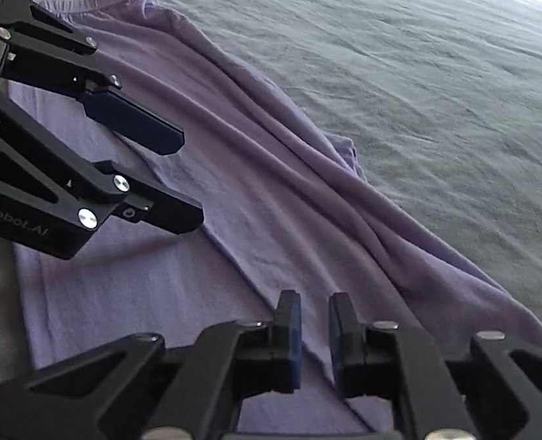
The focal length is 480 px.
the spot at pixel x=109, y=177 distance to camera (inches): 6.7
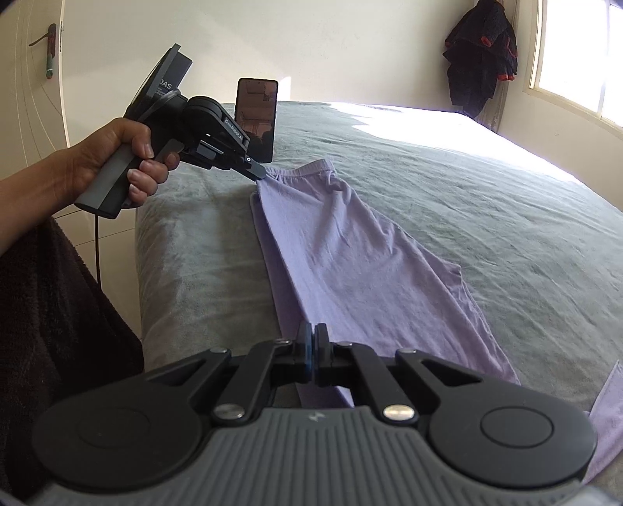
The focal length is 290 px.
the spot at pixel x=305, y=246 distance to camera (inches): 11.4
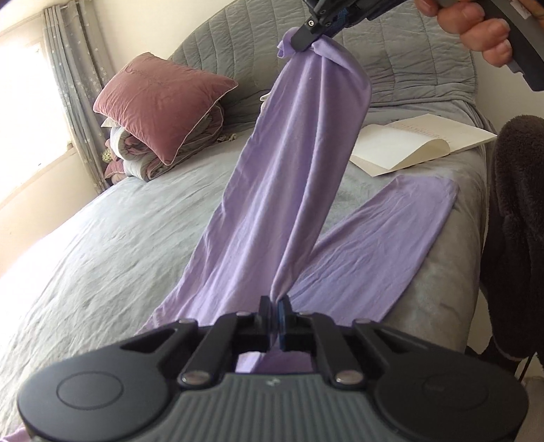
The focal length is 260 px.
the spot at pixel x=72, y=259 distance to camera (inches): 21.5
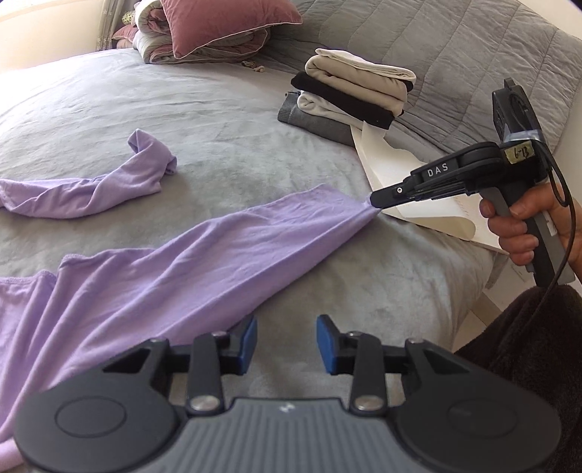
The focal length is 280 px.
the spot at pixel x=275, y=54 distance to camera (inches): 37.5
